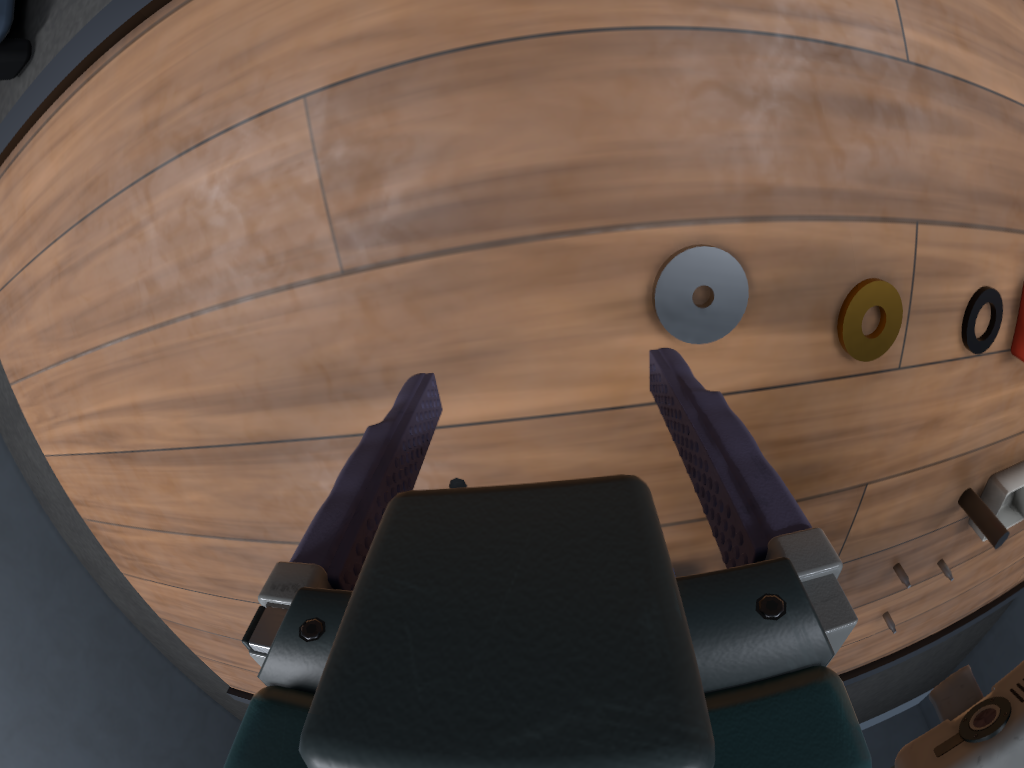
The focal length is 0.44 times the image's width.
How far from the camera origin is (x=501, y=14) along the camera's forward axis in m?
0.21

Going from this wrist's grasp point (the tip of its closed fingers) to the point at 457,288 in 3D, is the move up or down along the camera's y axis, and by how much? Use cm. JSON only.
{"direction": "up", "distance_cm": 6.2}

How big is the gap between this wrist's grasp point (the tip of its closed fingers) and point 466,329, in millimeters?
146

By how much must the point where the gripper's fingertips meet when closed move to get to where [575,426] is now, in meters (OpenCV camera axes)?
(0.036, 0.033, 0.164)

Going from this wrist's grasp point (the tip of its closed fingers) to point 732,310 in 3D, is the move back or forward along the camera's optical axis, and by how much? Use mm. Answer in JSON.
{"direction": "forward", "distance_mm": 107}

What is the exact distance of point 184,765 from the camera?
2.50 metres

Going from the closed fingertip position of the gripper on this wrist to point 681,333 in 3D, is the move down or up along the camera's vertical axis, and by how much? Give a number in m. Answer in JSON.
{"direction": "up", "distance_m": 0.033}

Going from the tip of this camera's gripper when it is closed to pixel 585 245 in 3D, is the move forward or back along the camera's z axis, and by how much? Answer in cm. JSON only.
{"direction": "forward", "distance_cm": 10.4}

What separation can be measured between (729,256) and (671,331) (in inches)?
2.54

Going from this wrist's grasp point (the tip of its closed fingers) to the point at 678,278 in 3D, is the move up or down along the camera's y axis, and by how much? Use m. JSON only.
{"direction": "up", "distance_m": 0.067}

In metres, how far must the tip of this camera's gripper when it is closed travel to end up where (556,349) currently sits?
0.14

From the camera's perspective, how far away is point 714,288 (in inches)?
10.61

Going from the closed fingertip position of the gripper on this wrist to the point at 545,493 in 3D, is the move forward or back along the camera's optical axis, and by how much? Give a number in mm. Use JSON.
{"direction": "back", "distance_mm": 120}

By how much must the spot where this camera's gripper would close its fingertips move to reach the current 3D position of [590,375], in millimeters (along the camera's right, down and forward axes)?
(44, -5, 145)

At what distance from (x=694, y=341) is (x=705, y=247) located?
65 mm

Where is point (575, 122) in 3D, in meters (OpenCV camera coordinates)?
(0.038, -0.158, 0.237)

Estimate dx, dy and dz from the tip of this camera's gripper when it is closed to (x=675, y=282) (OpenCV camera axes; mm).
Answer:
(94, -64, 102)

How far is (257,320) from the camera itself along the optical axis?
1.010ft

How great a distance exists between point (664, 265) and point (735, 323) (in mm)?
66

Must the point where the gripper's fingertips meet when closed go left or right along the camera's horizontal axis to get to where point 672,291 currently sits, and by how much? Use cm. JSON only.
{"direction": "right", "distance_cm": 9.2}
